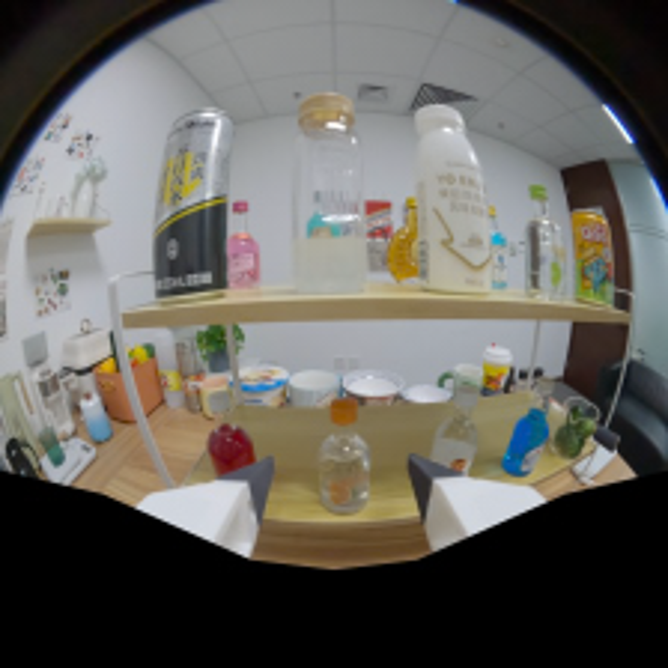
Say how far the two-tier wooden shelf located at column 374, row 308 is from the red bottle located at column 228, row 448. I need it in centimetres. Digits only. 15
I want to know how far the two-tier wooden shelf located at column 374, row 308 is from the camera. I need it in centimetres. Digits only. 13
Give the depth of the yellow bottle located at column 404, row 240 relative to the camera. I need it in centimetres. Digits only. 24
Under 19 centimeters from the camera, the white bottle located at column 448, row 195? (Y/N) Y.
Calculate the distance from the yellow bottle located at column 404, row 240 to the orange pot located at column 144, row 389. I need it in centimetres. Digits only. 69
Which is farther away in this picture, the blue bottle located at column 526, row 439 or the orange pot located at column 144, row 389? orange pot
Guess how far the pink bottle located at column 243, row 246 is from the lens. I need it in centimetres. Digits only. 24
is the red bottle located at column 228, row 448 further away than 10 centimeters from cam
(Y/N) Y.
